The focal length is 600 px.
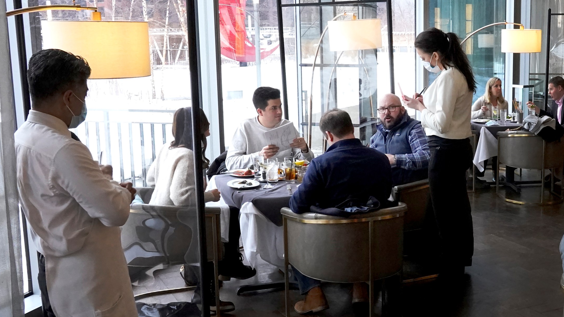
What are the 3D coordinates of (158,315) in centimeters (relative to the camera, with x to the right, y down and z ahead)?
(-59, 75, 287)

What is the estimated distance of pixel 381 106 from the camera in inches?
162

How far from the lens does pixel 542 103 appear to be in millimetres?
8818

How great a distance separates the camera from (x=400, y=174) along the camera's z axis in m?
4.05

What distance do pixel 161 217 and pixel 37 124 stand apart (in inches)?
37.6

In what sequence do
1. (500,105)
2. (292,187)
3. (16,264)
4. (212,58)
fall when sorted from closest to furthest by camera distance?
1. (16,264)
2. (292,187)
3. (212,58)
4. (500,105)

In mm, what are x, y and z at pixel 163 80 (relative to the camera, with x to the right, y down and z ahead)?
(-515, -340, 2605)

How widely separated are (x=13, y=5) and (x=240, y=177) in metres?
1.69

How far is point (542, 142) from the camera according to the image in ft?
19.0

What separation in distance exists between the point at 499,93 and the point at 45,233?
601 centimetres

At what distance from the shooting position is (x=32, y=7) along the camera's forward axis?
7.59 ft

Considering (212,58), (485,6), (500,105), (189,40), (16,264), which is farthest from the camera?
(485,6)

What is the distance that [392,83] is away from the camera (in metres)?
5.09

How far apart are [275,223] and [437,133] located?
118 centimetres

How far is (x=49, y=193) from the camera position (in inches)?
73.3

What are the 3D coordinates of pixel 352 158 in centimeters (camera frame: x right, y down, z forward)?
(37, 0, 316)

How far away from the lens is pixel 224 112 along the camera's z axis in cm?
553

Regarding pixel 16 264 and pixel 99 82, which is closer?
pixel 16 264

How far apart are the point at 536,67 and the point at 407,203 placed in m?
6.22

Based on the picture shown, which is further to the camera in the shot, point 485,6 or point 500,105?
point 485,6

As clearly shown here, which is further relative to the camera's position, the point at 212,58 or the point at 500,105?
the point at 500,105

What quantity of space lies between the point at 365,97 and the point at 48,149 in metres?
4.58

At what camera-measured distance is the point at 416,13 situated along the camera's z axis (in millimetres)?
7861
